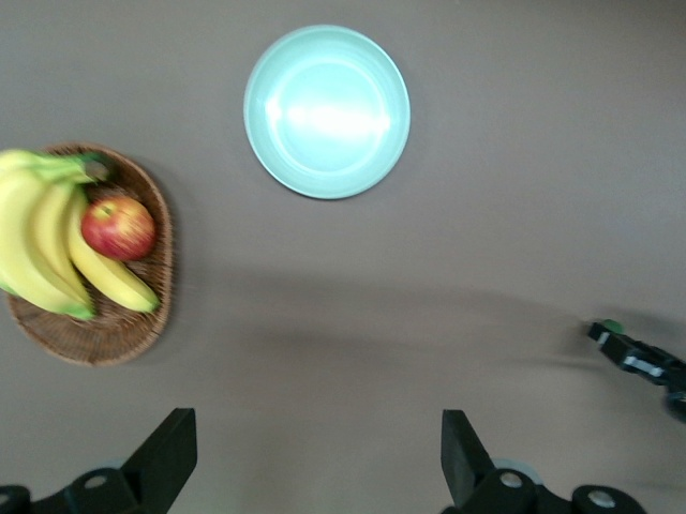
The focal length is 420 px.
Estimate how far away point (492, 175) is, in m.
0.541
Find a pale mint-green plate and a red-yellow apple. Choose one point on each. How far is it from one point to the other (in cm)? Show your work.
Pale mint-green plate: at (327, 104), depth ≈ 51.3 cm
Red-yellow apple: at (118, 225), depth ≈ 46.7 cm
Difference across the image ≈ 28.0 cm
Depth difference = 51.3 − 46.7 = 4.6 cm
Distance = √(difference across the image² + depth difference²) = √(28.0² + 4.6²) = 28.4 cm
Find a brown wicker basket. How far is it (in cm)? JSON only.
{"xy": [108, 339], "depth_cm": 54.8}
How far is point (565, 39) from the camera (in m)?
0.514
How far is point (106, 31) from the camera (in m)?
0.494
